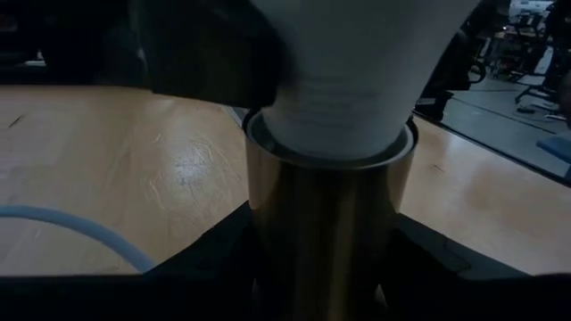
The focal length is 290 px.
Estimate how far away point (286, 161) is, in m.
0.06
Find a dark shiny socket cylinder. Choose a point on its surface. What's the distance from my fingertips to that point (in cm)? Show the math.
Where the fingertips would meet: at (314, 213), depth ≈ 11.0 cm
Dark shiny socket cylinder: at (326, 201), depth ≈ 6.3 cm
Ahead = object depth − fingertip depth = 6.3 − 11.0 = -4.7 cm
Right of the fingertips ≈ -0.2 cm
Down from the fingertips ≈ -1.1 cm
Distance = √(ahead² + right² + down²) = √((-4.7)² + (-0.2)² + (-1.1)²) = 4.8 cm
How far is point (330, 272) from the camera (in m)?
0.07
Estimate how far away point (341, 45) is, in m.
0.05
